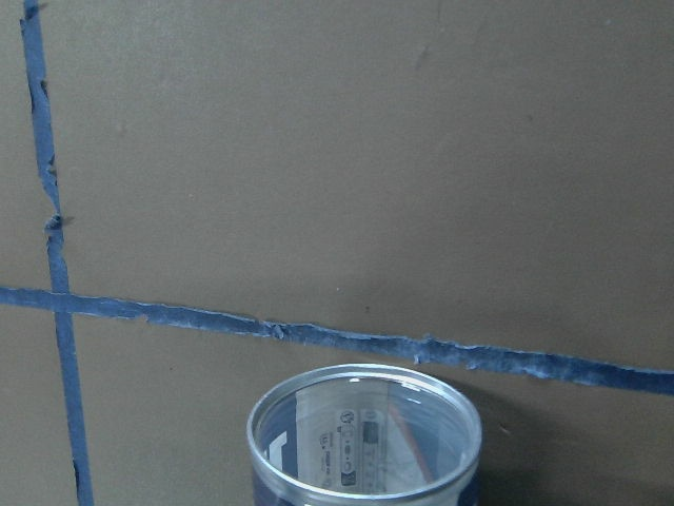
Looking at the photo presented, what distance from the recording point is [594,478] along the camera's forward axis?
0.598 ft

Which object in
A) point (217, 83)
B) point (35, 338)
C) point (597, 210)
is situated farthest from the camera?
point (35, 338)

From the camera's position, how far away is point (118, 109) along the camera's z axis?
202 mm

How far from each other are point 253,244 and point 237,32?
0.263 feet

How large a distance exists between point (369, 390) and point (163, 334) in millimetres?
97

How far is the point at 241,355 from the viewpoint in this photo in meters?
0.21

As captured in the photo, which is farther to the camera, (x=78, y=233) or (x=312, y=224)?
(x=78, y=233)

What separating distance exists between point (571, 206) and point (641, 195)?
0.02 meters

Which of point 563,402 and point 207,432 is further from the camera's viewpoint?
point 207,432

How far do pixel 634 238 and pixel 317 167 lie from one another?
11.2cm

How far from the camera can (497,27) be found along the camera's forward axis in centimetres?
15.9

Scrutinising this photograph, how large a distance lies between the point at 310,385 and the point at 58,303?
0.13 m

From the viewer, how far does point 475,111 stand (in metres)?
0.17

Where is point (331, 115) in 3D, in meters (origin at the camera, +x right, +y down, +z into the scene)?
(-0.002, -0.051, 0.180)

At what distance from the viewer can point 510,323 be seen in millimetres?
178

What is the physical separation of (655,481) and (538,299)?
79mm

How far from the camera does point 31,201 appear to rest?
22.5 centimetres

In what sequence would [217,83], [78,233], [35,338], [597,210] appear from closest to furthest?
[597,210], [217,83], [78,233], [35,338]

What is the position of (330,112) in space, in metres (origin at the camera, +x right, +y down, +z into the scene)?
(-0.003, -0.053, 0.179)

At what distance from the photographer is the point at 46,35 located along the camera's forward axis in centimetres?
20.4

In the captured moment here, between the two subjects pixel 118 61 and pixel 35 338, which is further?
pixel 35 338

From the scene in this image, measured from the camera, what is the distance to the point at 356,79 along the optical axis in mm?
174

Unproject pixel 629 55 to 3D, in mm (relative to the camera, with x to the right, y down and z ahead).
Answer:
(90, -62, 151)
